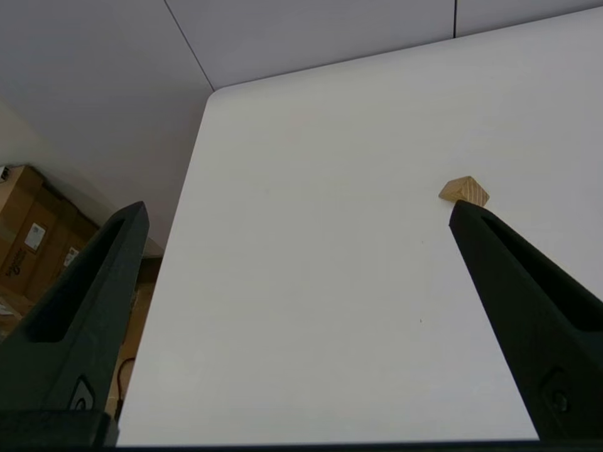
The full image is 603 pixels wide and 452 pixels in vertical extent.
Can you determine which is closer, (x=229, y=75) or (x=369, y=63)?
(x=369, y=63)

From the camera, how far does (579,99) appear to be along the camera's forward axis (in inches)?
19.27

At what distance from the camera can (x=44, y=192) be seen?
3.406 ft

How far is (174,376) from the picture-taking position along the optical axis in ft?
1.430

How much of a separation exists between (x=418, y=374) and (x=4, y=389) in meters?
0.367

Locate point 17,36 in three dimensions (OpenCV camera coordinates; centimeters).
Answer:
(-46.7, -31.3, 63.4)

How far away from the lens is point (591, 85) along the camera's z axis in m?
0.496

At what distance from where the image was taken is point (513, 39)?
570mm

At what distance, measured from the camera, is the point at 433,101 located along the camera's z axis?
0.550 meters

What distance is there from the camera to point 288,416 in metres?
0.385

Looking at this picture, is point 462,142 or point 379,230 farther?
point 462,142

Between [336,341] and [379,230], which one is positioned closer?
[336,341]

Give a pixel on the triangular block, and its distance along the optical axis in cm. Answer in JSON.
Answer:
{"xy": [464, 189], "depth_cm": 44.9}

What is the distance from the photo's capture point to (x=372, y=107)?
1.888 ft

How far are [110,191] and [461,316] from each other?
933 millimetres

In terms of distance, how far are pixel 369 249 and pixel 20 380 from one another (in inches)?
16.25

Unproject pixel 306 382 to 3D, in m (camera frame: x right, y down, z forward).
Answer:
(0.005, 0.154, 0.397)

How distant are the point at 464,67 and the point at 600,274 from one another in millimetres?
322
